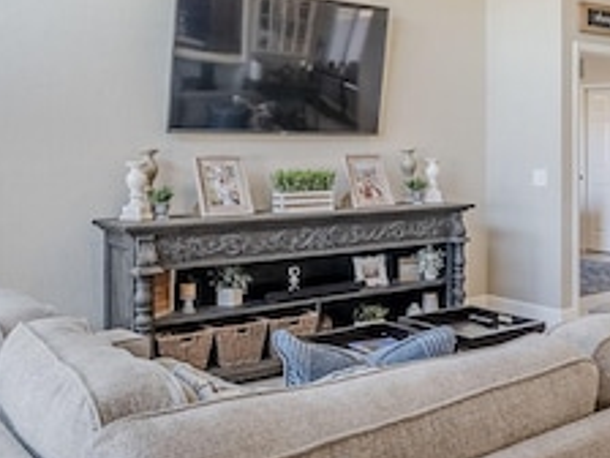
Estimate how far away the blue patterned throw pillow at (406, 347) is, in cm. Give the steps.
Endpoints: (367, 357), (457, 338)
Real span ≈ 21.6 cm
Span in pixels = sqrt((457 - 367)^2 + (357 - 338)^2) = 92 px
Focal length ≈ 810 px
Distance = focal length * real span / span in pixels = 810 * 21.6 / 92 = 190.2 cm
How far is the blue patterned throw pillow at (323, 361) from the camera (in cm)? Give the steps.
Endpoints: (270, 338), (364, 365)
Real span ≈ 22.0 cm
Span in pixels = sqrt((364 - 270)^2 + (365 - 338)^2) = 98 px
Distance = focal length * real span / span in pixels = 810 * 22.0 / 98 = 181.8 cm
